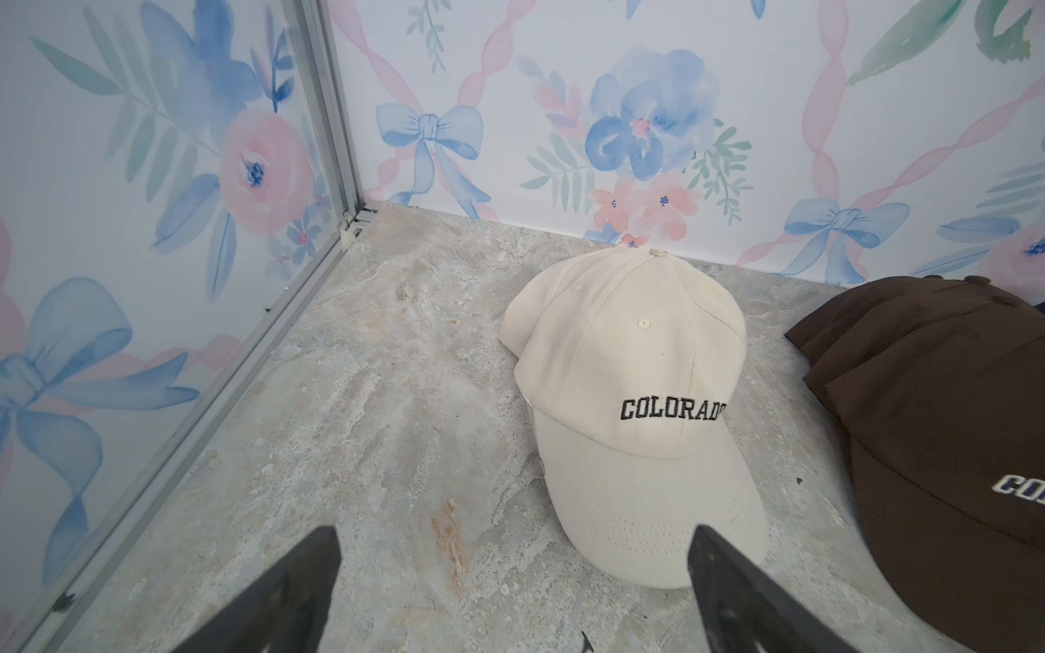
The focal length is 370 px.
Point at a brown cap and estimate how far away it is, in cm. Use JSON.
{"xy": [923, 352], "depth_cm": 29.8}
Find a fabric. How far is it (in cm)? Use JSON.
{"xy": [626, 332], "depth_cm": 26.3}
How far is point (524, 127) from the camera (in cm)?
46.9
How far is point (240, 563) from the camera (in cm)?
24.0
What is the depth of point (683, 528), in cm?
25.2
